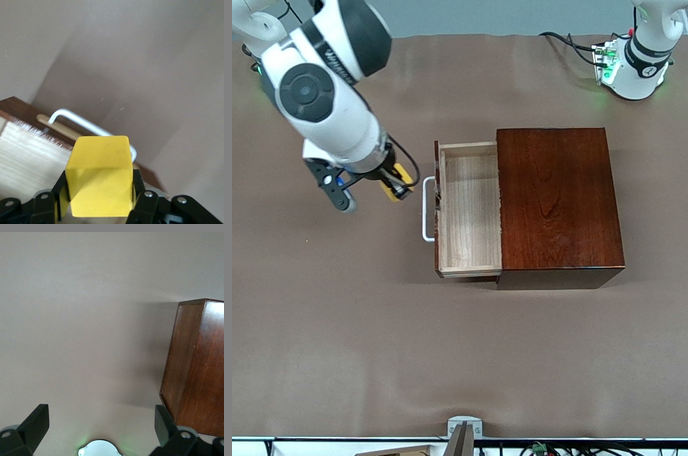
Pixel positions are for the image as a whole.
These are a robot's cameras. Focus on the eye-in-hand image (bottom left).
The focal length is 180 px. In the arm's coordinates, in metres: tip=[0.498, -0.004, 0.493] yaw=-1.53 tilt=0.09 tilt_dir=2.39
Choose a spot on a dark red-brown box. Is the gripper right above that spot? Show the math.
Dark red-brown box: at (215, 382)
Where the gripper would land: (119, 341)
Error right in the image: about 0.242 m
Error up in the image: about -0.075 m
Image right, in the arm's axes = (cos(yaw), sin(yaw)) = (cos(-1.53), sin(-1.53)) = (0.041, -0.999)
Image up, in the arm's axes = (-sin(yaw), cos(yaw)) = (0.999, 0.041)
Move = error right * image right + error up * image up = 0.242 * (0.041, -0.999) + (-0.075) * (0.999, 0.041) = (-0.065, -0.245) m
Goal = tip + move = (0.498, -0.004) + (-0.065, -0.245) = (0.433, -0.249) m
Distance to move = sqrt((-0.065)^2 + (-0.245)^2) = 0.253 m
Lined up (within 0.02 m)? 0.253 >= 0.02, so no
